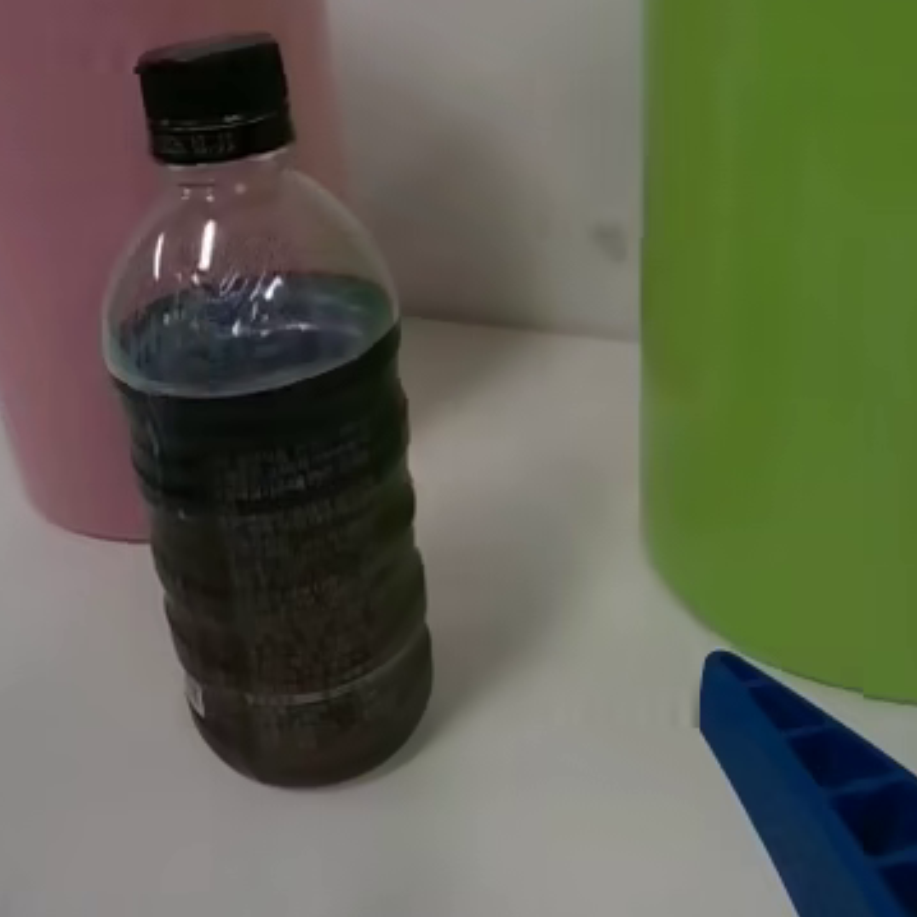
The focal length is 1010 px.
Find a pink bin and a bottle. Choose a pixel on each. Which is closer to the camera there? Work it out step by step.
Pink bin: pixel (11, 52), depth ≈ 28.2 cm
Bottle: pixel (254, 353), depth ≈ 20.9 cm
Depths: 20.9 < 28.2
Closer: bottle
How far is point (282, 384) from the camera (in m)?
0.209
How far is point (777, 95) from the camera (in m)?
0.210
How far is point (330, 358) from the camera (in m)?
0.212
